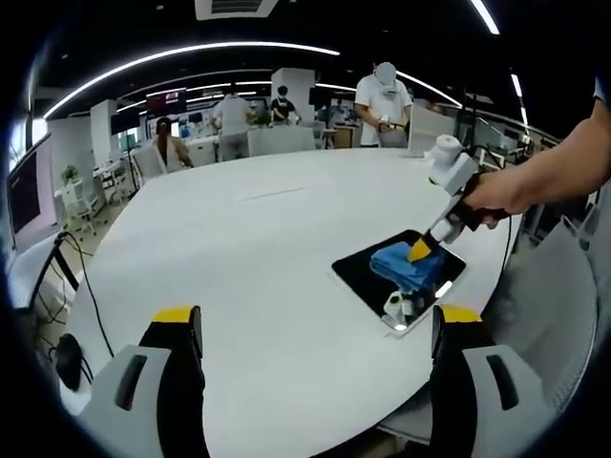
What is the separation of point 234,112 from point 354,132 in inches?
122.00

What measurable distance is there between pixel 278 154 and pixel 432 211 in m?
1.047

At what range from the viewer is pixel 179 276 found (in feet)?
0.990

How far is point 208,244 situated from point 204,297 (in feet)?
0.494

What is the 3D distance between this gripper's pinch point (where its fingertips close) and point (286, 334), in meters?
0.140

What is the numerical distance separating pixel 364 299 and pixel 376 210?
1.041 feet

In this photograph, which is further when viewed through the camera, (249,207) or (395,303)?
(249,207)

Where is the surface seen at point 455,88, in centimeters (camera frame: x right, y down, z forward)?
(409.7, -398.7, 371.1)

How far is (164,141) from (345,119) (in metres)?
4.924

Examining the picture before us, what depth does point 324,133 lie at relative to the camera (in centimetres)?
374.1

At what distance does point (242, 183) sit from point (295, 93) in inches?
205.36

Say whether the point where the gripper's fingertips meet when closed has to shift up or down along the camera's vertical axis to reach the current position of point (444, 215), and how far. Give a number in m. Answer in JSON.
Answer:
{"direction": "up", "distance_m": 0.066}

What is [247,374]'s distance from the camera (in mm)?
175

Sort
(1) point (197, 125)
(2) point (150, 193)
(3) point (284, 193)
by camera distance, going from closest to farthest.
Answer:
(3) point (284, 193) → (2) point (150, 193) → (1) point (197, 125)

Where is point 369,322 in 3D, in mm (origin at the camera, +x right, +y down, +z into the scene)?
(74, 130, 241)

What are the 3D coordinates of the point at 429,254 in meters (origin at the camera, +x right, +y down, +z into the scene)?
(0.181, 0.045, 0.280)

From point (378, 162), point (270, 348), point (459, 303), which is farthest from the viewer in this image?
point (378, 162)

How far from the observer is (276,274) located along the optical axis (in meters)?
0.324

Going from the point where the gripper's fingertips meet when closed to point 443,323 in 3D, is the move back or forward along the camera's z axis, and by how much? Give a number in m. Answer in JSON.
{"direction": "back", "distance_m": 0.046}

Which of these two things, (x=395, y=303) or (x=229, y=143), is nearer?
(x=395, y=303)

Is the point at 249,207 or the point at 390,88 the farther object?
the point at 390,88

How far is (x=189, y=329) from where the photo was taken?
0.238 ft

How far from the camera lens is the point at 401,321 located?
23.5cm

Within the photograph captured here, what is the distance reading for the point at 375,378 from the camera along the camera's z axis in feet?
0.563

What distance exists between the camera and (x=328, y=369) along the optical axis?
18.6cm

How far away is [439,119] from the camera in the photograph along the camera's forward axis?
126.0 cm

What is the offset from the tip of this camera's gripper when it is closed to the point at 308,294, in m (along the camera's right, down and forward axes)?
(-0.006, 0.052, 0.165)
